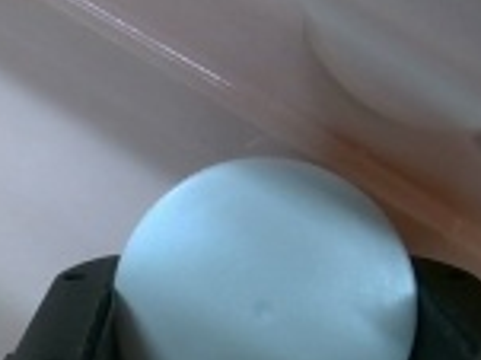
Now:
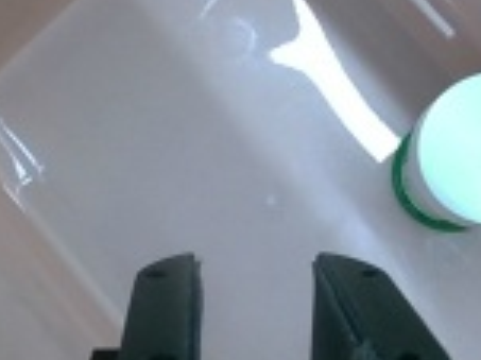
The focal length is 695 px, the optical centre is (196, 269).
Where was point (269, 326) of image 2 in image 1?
out of view
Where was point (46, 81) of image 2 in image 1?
out of view
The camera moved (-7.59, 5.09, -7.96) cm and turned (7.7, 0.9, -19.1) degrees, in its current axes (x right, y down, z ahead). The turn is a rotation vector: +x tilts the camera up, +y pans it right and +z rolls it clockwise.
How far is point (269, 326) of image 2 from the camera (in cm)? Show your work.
Match in image 1: out of view, so can't triangulate
Estimated depth: about 24.1 cm
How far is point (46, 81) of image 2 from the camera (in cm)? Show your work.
Match in image 1: out of view, so can't triangulate
Estimated depth: about 25.1 cm
